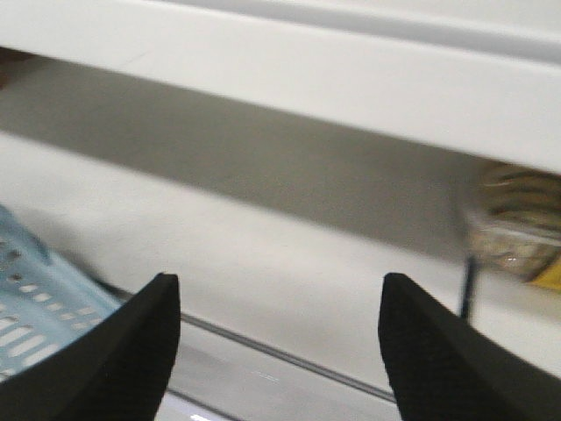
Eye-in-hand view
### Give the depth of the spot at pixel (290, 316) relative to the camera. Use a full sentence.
The camera sees the spot at pixel (290, 316) at a depth of 38.9 centimetres.

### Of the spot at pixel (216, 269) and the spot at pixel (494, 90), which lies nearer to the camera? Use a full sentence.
Between the spot at pixel (216, 269) and the spot at pixel (494, 90), the one closer to the camera is the spot at pixel (494, 90).

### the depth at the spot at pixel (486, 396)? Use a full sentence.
The spot at pixel (486, 396) has a depth from the camera of 6.5 centimetres.

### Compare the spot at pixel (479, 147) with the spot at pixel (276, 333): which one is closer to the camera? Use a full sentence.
Of the spot at pixel (276, 333) and the spot at pixel (479, 147), the one nearer the lens is the spot at pixel (479, 147).

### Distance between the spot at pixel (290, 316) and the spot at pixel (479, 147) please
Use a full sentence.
Between the spot at pixel (290, 316) and the spot at pixel (479, 147), the distance is 28.4 centimetres.

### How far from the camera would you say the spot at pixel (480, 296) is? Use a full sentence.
The depth of the spot at pixel (480, 296) is 39.5 centimetres.

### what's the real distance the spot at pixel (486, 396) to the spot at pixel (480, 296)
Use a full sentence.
The vector from the spot at pixel (486, 396) to the spot at pixel (480, 296) has a length of 36.9 centimetres.

